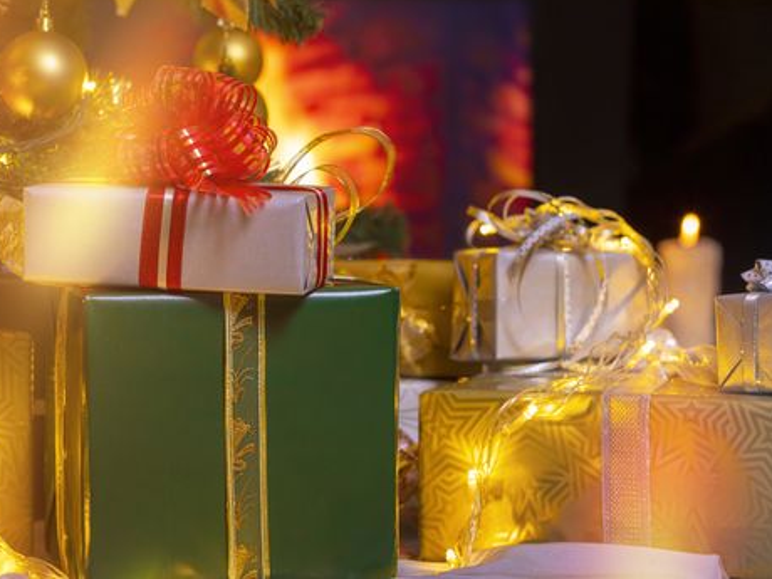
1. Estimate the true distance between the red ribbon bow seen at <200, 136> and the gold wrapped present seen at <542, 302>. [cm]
35.9 centimeters
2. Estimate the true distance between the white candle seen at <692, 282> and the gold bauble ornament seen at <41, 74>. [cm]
59.5 centimeters
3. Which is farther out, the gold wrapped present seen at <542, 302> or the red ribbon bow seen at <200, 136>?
the gold wrapped present
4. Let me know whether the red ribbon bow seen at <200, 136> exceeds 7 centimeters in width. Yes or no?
yes
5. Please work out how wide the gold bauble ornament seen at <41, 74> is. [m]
0.061 meters
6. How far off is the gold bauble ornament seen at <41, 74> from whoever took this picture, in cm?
136.1 centimeters
